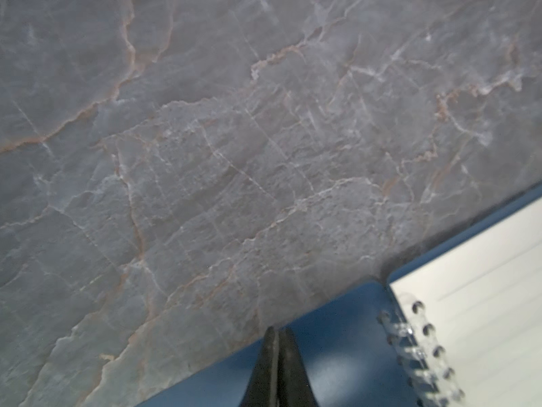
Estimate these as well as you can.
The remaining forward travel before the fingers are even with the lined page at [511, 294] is 0.8 cm.
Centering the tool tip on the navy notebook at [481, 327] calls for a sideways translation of 8.7 cm right.
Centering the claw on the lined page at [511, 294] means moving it 9.9 cm right and 1.2 cm up.
